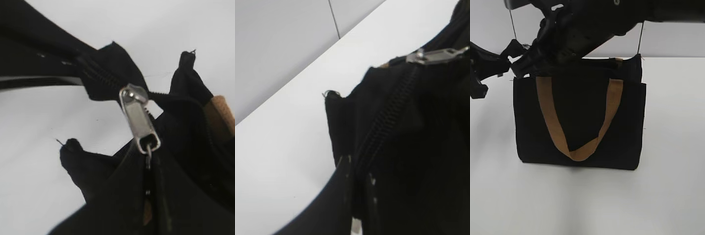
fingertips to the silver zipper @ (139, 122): 1 inch
